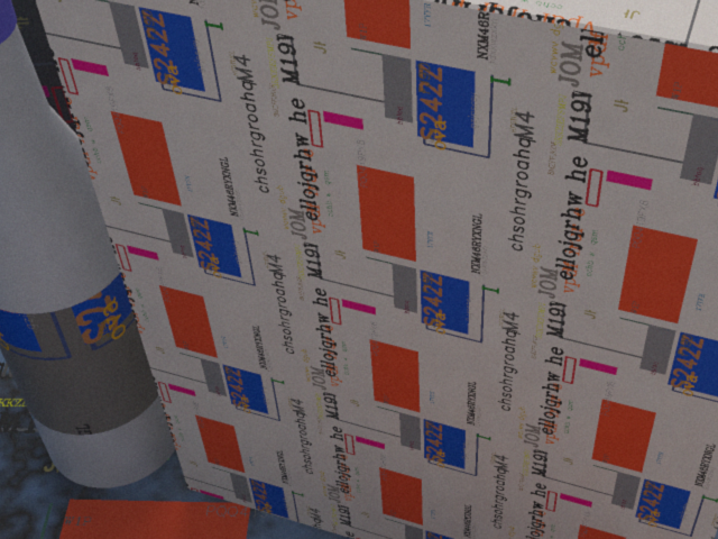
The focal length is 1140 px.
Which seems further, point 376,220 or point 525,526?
point 525,526

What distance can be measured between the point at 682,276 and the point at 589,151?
0.045m

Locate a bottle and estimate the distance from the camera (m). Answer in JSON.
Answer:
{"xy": [40, 252], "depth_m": 0.384}

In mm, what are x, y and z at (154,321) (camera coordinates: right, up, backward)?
(-71, -18, -398)

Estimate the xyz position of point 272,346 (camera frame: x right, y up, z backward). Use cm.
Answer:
(-2.9, -2.6, -38.3)

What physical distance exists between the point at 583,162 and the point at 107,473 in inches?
11.10

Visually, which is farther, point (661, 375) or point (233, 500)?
point (233, 500)

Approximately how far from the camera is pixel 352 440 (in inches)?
16.09

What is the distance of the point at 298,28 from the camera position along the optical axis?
0.278m

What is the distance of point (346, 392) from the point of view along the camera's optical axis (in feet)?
1.271

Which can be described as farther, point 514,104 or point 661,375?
point 661,375

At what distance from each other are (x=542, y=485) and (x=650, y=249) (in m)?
0.125

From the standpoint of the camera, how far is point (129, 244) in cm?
37.0

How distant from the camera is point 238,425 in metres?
0.430

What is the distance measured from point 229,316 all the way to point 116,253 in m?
0.042

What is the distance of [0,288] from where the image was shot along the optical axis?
1.295 feet

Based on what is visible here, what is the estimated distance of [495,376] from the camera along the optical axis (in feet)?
1.152

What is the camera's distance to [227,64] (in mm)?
296
